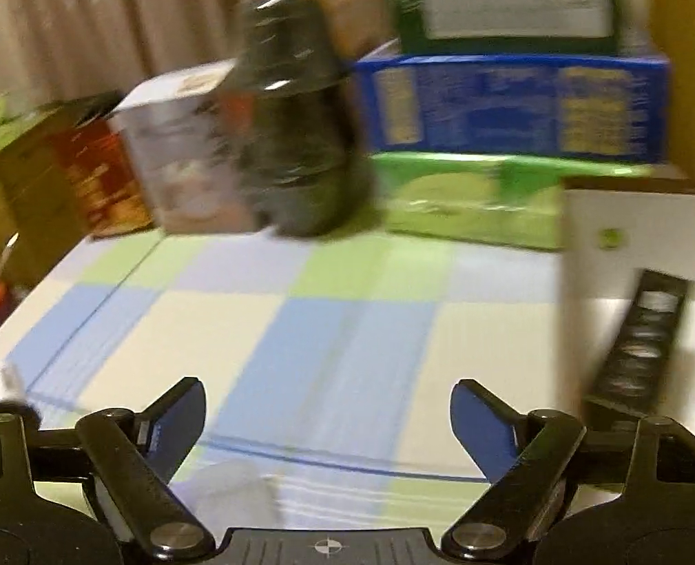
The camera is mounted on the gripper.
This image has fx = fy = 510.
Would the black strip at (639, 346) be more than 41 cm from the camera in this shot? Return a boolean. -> false
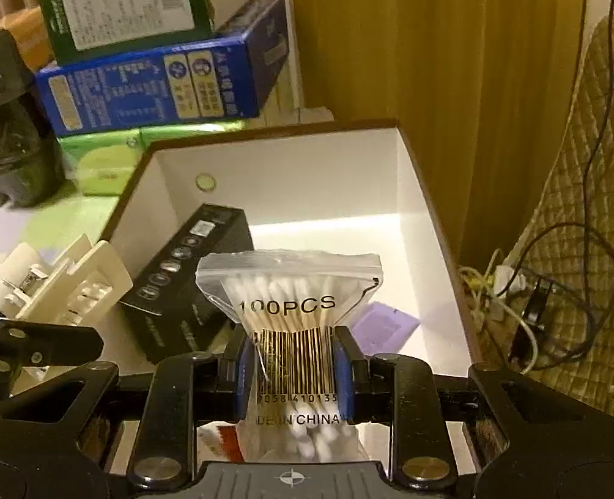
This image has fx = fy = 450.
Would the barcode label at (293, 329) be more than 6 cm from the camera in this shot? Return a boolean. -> true
